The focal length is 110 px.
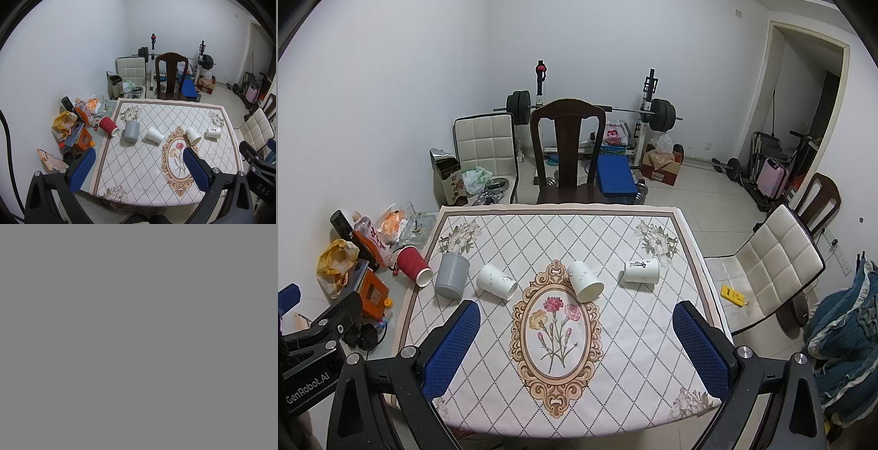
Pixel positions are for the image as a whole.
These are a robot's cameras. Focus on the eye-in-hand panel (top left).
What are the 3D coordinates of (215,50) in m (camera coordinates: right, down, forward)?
(1.757, -1.530, 1.572)

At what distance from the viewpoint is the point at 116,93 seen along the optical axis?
122.7 cm

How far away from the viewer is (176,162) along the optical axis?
49.2cm

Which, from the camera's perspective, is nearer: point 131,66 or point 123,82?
point 131,66

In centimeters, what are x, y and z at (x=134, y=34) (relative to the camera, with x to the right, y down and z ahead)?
(-8.2, -167.2, 166.9)

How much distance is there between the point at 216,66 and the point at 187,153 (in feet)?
9.495

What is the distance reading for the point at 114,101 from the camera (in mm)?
799

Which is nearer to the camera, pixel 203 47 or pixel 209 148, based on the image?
pixel 209 148

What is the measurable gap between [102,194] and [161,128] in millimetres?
505

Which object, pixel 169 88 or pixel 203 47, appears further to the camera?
pixel 203 47

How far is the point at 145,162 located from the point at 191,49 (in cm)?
236.7

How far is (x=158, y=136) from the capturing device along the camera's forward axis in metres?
0.538

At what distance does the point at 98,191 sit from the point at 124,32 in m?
2.078

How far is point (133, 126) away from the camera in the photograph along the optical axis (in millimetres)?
565

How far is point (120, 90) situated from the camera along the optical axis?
122.7cm

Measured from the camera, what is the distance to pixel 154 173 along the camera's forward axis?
1.528 feet

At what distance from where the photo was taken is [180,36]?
1.565 meters
